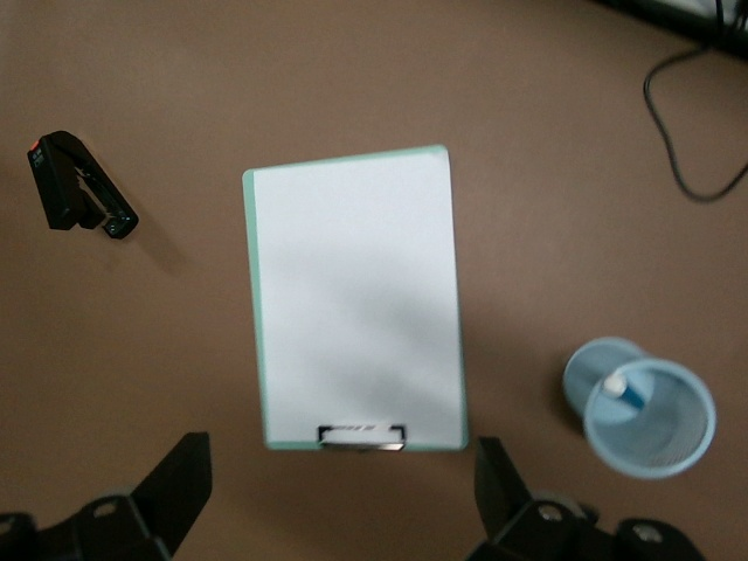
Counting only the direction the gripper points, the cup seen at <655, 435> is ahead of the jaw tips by 20.2 centimetres.
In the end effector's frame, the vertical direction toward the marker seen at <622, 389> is down.
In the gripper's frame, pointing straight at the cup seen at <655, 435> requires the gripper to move down.
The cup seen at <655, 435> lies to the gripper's right.
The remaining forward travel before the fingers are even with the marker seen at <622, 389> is 15.2 centimetres.
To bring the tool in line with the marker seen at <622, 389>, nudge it right.
